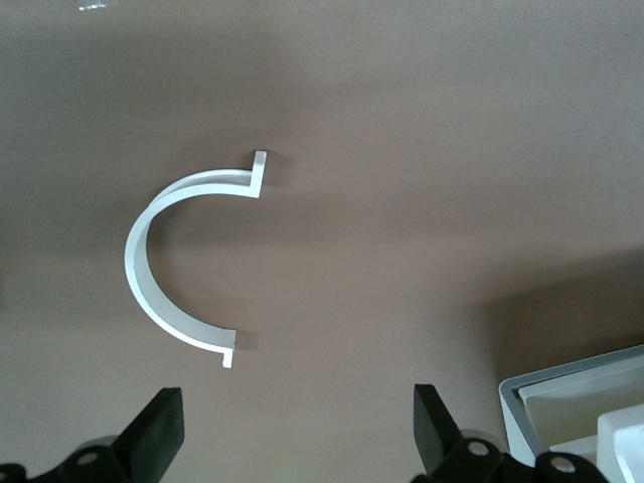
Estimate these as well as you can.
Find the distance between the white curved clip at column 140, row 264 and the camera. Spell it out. twelve inches
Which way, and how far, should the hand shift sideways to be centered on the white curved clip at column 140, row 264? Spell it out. left five inches
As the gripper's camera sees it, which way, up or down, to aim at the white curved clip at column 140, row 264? up
